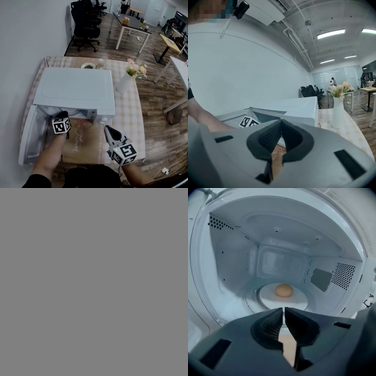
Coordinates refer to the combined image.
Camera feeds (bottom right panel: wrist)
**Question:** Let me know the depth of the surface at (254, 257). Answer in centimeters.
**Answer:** 22.9

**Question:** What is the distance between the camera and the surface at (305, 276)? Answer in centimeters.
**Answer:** 30.4

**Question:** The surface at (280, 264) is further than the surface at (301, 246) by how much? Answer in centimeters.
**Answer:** 9.5

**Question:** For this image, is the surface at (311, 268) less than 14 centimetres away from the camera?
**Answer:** no

